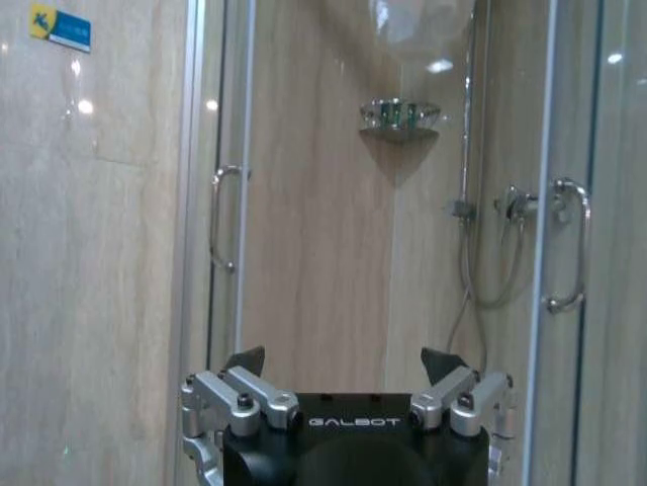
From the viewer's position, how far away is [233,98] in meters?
0.65

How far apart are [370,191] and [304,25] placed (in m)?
0.51

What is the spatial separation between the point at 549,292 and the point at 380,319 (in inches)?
36.22

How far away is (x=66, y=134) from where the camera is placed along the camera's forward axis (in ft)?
2.75

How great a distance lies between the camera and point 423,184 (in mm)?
1276

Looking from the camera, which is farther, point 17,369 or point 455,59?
point 455,59

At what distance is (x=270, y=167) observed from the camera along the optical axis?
111.0 centimetres

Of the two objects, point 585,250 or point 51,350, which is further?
point 51,350

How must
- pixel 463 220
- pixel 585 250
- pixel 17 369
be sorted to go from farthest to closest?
pixel 463 220 > pixel 17 369 > pixel 585 250

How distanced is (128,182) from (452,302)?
1.04 meters

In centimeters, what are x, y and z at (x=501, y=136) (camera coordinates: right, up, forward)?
(52.9, 25.6, 100.6)

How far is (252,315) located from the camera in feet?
3.62

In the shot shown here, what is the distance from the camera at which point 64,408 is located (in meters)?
0.85

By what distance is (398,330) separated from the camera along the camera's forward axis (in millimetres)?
1342

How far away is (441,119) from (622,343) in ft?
2.42

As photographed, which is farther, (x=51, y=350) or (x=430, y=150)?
(x=430, y=150)

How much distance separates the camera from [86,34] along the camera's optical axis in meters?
0.85

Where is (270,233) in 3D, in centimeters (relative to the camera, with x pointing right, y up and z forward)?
(-19.6, 3.8, 112.0)

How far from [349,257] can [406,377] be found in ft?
1.37

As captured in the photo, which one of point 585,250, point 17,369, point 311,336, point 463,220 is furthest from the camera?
point 311,336

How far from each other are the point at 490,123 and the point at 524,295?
409mm

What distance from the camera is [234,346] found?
61.2cm

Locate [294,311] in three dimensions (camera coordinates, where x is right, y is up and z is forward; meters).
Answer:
(-0.120, -0.169, 1.182)
